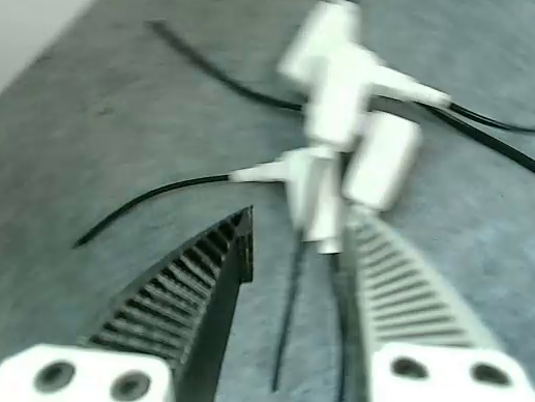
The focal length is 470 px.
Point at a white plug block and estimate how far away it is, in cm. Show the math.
Location: (380, 166)
Opposite edges: (356, 152), (408, 171)
Size in pixels = sqrt((408 - 356)^2 + (171 - 152)^2) = 55 px
True size: about 3.0 cm
Distance = focal length * true size / size in pixels = 470 * 3.0 / 55 = 25.6 cm
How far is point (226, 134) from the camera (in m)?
0.30
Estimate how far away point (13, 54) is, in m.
0.36
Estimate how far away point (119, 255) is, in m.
0.30
